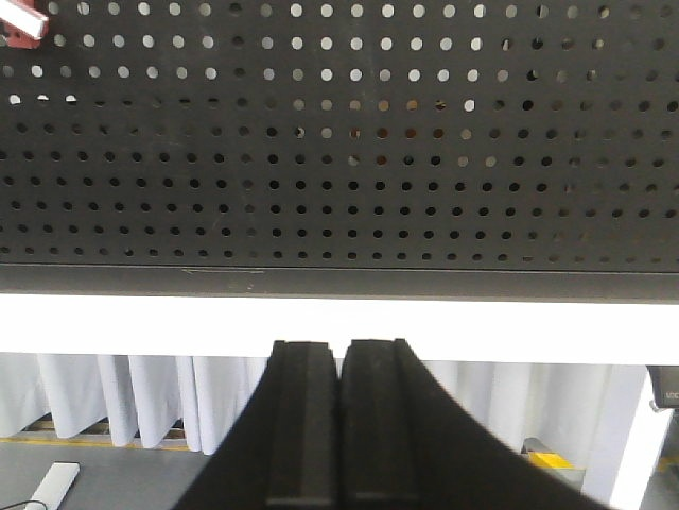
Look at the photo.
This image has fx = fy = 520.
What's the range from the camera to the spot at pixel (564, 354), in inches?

13.1 inches

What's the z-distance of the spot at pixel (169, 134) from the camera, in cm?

30.6 centimetres

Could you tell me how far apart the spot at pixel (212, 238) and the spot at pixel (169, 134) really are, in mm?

69 millimetres

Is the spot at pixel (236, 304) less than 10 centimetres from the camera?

no

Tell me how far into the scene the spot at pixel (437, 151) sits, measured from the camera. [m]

0.307 metres

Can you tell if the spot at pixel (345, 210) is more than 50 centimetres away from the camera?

no

